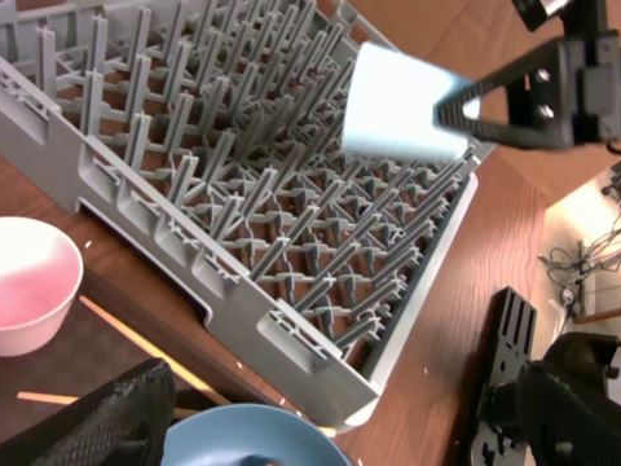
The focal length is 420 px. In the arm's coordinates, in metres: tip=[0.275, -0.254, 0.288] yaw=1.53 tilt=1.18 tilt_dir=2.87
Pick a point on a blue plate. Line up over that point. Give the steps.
Blue plate: at (238, 434)
Going straight down, the gripper lands: below the picture
Error right in the picture ≈ 0.051 m
Error up in the picture ≈ 0.045 m
Picture right, in the arm's axes = (cos(yaw), sin(yaw)) = (cos(1.53), sin(1.53)) = (0.041, 0.999)
Picture up, in the arm's axes = (-sin(yaw), cos(yaw)) = (-0.999, 0.041)
Move = error right · picture right + error up · picture up = 0.051 · (0.041, 0.999) + 0.045 · (-0.999, 0.041) = (-0.043, 0.053) m
New position = tip + move = (0.275, -0.254) + (-0.043, 0.053) = (0.232, -0.201) m
Length of the move = √((-0.043)² + 0.053²) = 0.068 m
Already lined up (within 0.02 m)? 0.068 ≥ 0.02, so no
